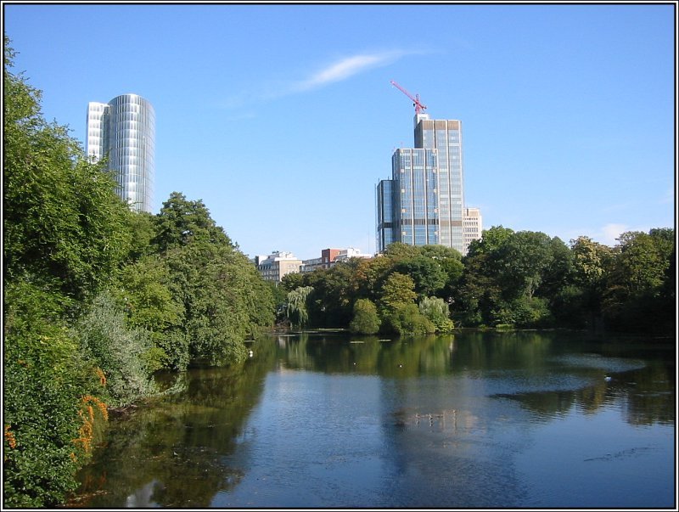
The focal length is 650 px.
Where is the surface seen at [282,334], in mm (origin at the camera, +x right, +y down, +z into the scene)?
(-6655, 9169, 75125)

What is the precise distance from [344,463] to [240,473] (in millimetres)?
2901

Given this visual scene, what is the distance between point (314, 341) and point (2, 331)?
5141cm

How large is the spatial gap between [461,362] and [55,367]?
99.7ft

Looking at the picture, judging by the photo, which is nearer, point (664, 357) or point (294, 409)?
point (294, 409)

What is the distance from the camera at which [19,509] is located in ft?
39.2

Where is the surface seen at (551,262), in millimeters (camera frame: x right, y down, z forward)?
(24803, 795, 75750)

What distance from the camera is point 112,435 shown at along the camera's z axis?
2111 cm

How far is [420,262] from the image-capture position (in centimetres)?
7775

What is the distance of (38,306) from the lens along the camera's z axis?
50.3ft

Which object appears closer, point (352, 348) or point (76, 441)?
point (76, 441)

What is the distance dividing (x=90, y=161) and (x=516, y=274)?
61.8 m

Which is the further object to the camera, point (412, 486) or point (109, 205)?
point (109, 205)

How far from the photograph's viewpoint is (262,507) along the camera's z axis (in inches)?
574

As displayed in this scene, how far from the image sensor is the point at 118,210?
83.8ft

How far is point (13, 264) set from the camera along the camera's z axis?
15.9m

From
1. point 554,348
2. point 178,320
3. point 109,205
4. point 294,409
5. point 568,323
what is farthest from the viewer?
point 568,323

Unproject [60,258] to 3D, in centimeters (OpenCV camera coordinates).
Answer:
(-715, 7, 1659)

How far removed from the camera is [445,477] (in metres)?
16.3

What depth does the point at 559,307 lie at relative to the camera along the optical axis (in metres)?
73.7

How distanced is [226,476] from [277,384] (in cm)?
1697

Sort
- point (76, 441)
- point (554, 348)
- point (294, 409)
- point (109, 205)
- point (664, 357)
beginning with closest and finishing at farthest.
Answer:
point (76, 441) < point (109, 205) < point (294, 409) < point (664, 357) < point (554, 348)

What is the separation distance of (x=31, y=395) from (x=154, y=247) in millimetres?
27784
